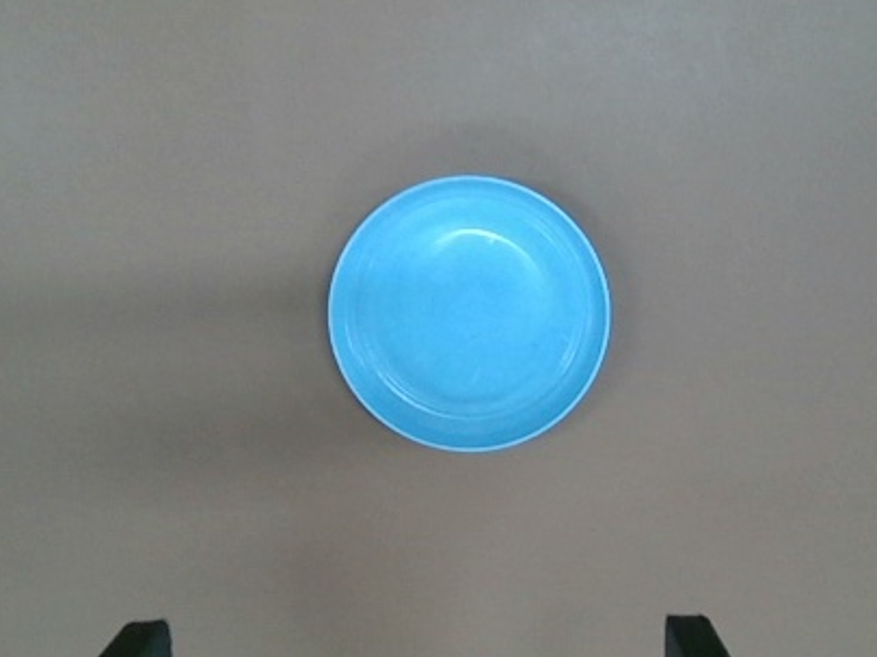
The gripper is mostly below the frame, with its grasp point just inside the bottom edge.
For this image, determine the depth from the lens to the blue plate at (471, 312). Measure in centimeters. 60.5 centimeters
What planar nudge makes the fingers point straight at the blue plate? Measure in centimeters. right: 1.4 centimeters and up: 1.9 centimeters
